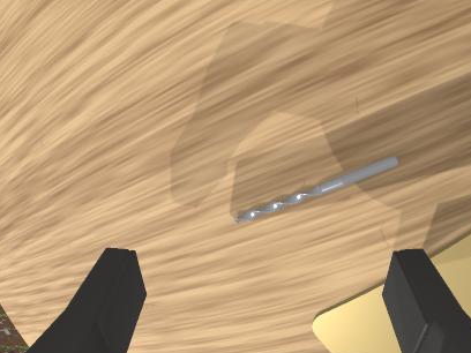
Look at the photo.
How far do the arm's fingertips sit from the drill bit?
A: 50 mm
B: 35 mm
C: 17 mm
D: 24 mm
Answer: B: 35 mm
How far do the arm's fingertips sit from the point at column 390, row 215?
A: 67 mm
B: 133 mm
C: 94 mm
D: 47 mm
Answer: D: 47 mm
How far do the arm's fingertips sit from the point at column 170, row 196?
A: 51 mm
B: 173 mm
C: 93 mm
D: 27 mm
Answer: A: 51 mm
